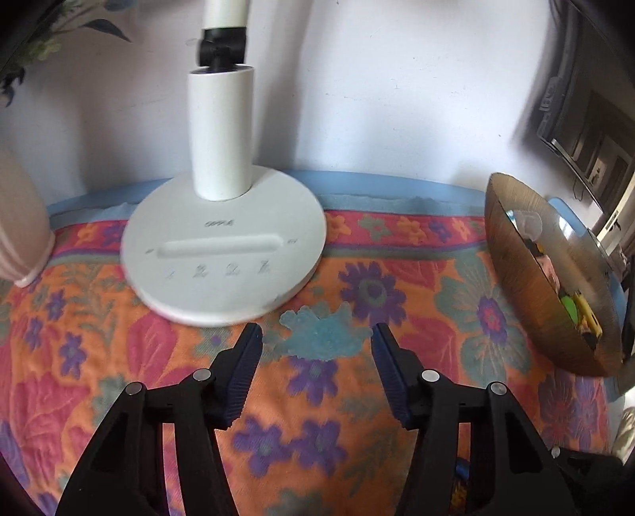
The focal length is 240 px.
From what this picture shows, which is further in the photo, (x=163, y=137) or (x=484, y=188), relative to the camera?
(x=484, y=188)

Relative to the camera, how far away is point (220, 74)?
103 mm

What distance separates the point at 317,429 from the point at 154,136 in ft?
0.95

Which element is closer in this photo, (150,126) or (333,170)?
(150,126)

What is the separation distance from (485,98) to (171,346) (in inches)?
17.17

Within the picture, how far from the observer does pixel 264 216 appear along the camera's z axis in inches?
6.83

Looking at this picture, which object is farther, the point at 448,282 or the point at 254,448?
the point at 448,282

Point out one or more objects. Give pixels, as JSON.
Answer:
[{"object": "ribbed amber bowl", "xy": [528, 302]}, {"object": "pale vase", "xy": [20, 238]}]

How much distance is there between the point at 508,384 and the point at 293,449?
0.16 metres

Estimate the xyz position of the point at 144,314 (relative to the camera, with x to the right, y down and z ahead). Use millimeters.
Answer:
(-107, 31, 124)

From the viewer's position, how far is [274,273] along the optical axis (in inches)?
5.72

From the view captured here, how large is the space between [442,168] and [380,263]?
0.24m

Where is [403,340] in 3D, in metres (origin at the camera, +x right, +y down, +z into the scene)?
(0.057, 0.049, 0.145)

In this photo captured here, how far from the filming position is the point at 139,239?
14.1 cm

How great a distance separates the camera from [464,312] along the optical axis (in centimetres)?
16.7

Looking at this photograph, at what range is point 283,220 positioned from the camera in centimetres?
17.3

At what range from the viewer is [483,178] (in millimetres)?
336

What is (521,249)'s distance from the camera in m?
0.12
